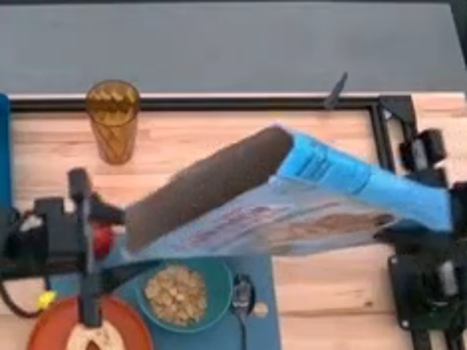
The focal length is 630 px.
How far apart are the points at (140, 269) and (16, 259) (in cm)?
13.8
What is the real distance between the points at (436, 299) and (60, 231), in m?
0.410
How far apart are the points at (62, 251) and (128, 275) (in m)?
0.092
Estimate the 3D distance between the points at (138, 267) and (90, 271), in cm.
5.5
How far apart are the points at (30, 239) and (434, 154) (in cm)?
44.3
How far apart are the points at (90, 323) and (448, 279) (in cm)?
37.9
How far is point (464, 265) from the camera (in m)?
0.637
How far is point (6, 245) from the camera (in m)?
0.672
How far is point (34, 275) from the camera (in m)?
0.719
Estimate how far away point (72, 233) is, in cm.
66.0
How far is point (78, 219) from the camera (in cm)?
73.8
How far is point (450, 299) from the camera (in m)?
0.652
